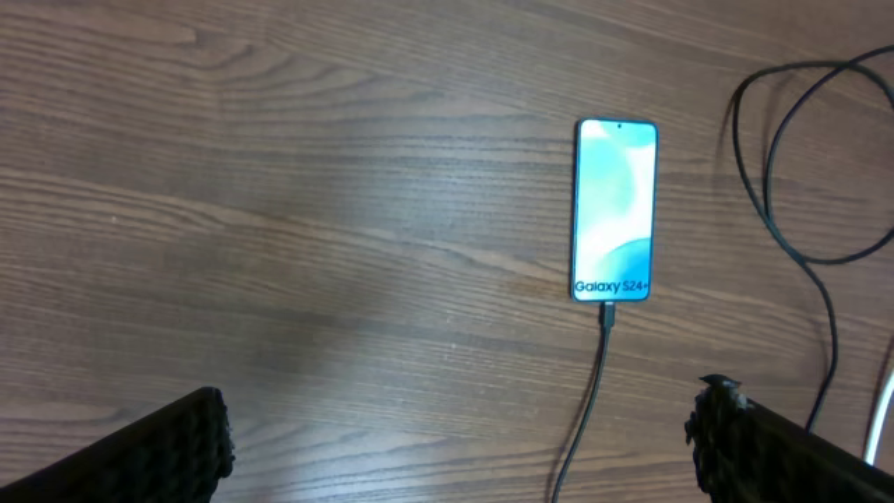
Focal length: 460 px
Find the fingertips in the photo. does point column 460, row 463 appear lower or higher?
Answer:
Lower
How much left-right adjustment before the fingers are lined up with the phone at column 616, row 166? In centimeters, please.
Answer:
14.6 cm right
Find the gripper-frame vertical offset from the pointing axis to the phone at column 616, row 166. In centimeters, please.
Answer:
3.4 cm down
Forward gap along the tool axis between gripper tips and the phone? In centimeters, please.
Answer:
Around 31.5 cm
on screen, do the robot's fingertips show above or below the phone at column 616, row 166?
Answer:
Below
